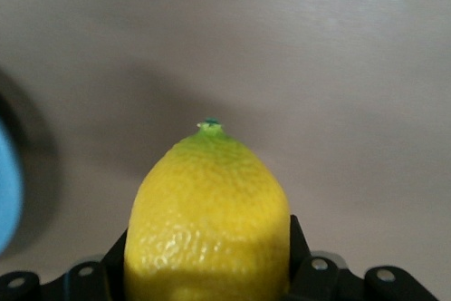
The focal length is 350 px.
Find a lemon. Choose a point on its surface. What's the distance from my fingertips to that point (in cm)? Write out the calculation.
Where the fingertips would meet: pixel (215, 228), depth ~ 16.4 cm
Lemon: pixel (206, 251), depth ~ 9.8 cm
Forward = object depth - fingertip depth = 9.8 - 16.4 = -6.6 cm
Right of the fingertips ~ 0.2 cm
Down from the fingertips ~ -1.8 cm
Straight-line distance = sqrt(forward**2 + right**2 + down**2) = sqrt((-6.6)**2 + 0.2**2 + (-1.8)**2) = 6.8 cm
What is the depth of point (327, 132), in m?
0.258
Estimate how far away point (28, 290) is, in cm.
10.0
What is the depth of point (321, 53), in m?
0.242
